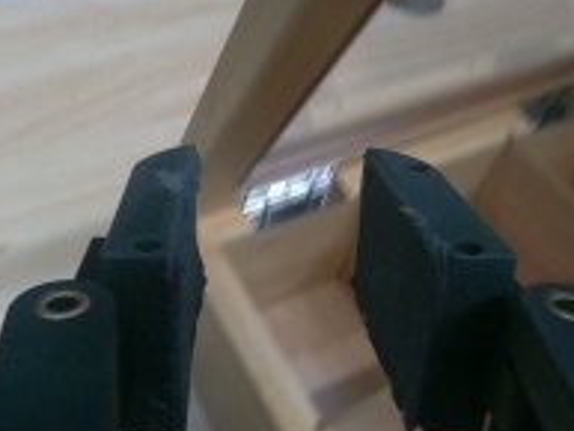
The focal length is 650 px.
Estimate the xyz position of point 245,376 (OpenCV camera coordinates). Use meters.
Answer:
(-0.013, 0.048, 0.196)

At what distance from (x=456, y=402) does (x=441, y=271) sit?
0.70 inches

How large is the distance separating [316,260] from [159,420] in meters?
0.19

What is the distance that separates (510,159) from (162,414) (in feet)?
0.75

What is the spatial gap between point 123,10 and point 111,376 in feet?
1.26

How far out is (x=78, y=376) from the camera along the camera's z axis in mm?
60

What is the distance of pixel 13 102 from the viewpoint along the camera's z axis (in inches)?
13.34

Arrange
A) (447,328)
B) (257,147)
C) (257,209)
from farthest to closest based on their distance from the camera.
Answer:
(257,209) > (257,147) > (447,328)

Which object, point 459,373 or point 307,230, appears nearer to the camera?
point 459,373

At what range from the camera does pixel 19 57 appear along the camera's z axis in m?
0.36

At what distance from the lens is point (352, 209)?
24.7 centimetres

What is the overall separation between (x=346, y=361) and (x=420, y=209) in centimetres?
19.9

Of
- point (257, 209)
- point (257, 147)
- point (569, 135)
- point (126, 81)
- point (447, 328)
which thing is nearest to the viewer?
point (447, 328)

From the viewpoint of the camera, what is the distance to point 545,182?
0.27 m

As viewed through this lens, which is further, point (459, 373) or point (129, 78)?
point (129, 78)

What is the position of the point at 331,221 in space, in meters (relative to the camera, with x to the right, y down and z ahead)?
(0.016, 0.002, 0.247)

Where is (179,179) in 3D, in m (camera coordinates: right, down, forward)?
(-0.016, -0.005, 0.093)

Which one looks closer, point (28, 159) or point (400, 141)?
point (400, 141)

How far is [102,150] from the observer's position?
0.33 m

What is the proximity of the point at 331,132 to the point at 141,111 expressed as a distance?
0.16 meters

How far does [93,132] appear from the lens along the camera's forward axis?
1.101 ft

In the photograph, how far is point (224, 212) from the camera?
0.732 ft

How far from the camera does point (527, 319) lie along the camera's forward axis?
72mm
